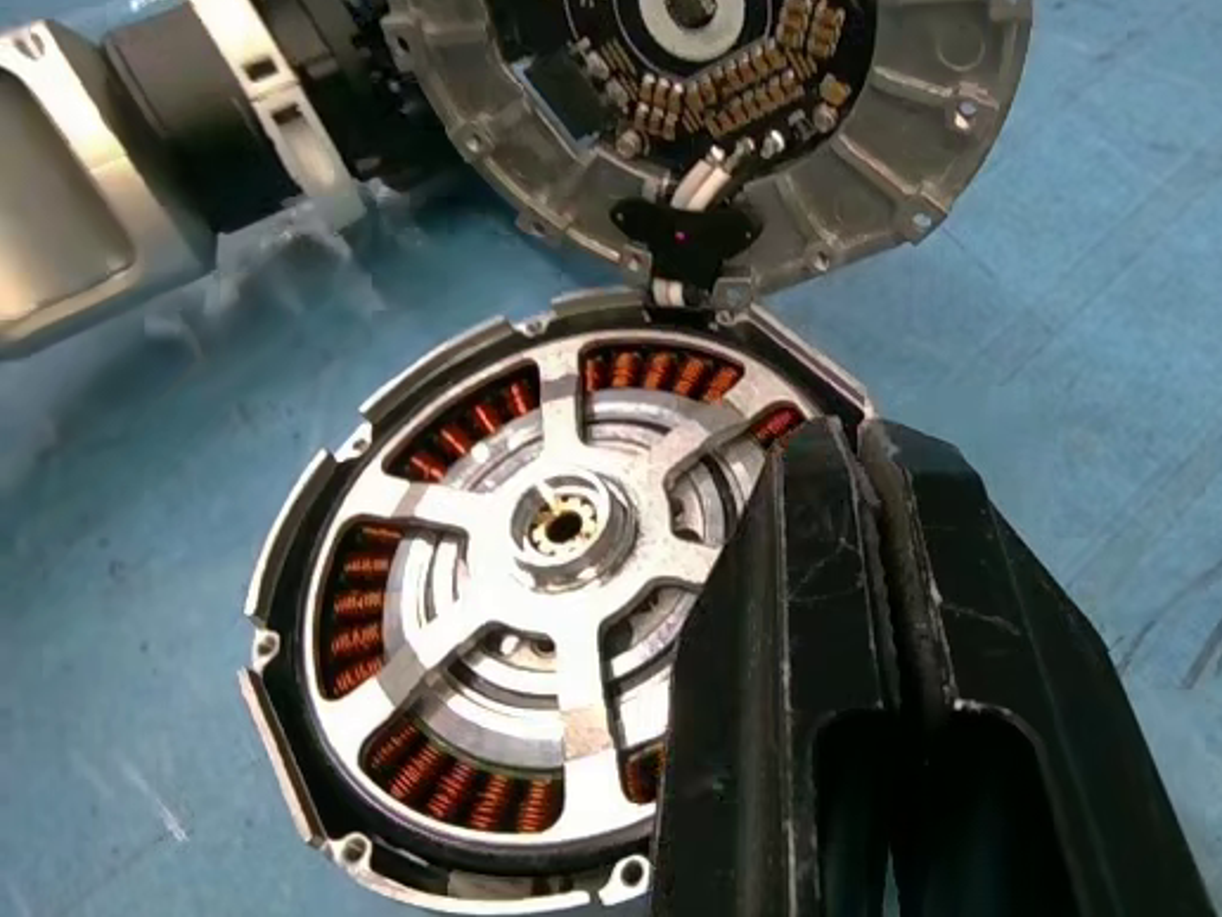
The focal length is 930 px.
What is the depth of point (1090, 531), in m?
0.15
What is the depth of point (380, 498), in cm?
14.0
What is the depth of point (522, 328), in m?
0.16
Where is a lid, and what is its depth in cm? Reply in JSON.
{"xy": [716, 29], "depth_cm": 12.9}
